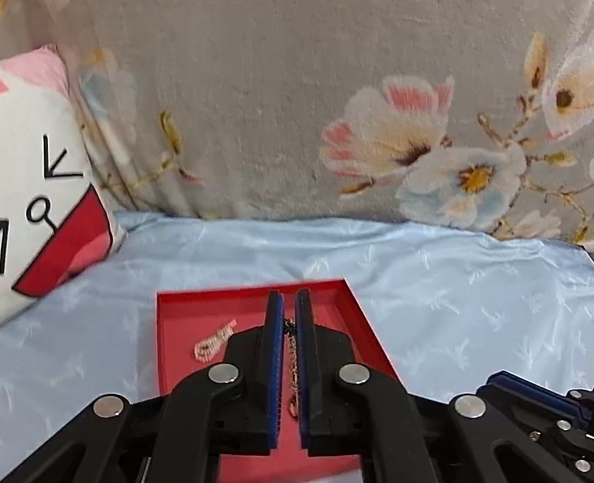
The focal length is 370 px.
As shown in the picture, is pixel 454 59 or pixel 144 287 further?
pixel 144 287

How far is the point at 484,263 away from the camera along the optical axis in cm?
58.3

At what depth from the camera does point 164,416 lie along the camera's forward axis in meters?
0.067

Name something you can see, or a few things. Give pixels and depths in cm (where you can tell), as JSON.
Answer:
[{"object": "thin gold necklace", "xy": [294, 372]}, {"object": "red tray", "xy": [180, 347], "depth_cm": 41.6}]

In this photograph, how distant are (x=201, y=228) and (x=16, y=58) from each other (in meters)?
0.403

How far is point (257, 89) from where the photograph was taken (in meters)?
0.452

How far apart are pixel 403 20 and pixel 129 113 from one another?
1.291ft

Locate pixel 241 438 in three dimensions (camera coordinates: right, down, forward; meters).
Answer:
(-0.011, 0.042, 0.071)

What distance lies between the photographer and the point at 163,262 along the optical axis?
1.609 feet

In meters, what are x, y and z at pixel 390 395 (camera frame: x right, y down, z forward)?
(0.020, 0.033, 0.074)

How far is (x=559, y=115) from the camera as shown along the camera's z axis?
0.450 metres

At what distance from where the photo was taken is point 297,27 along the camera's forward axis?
0.390 meters

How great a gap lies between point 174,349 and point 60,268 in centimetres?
18.7

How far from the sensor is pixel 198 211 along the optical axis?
59.6 centimetres

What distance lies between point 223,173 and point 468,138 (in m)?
0.371

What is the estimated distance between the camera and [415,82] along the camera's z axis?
43.6cm

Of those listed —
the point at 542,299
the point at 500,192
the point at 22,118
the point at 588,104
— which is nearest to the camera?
the point at 22,118

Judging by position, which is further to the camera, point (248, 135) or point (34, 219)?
point (248, 135)
